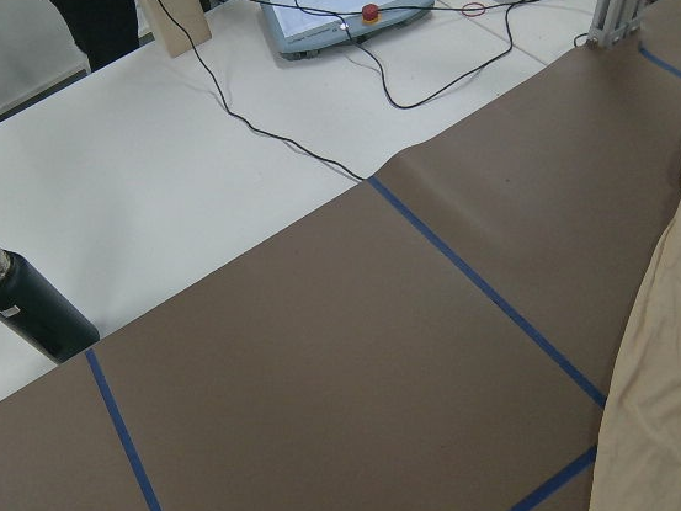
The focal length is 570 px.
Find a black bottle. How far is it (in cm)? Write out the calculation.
Position in the image: (3, 281)
Opposite edges: (0, 319), (42, 276)
Span in pixels = √((42 - 0)² + (319 - 276)²) = 60 px
Real span ≈ 6.6 cm
Distance from the camera = focal length · real span / span in pixels = 570 · 6.6 / 60 = 62.7 cm
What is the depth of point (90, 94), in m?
1.113
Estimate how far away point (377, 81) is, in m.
0.979
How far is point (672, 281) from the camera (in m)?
0.569
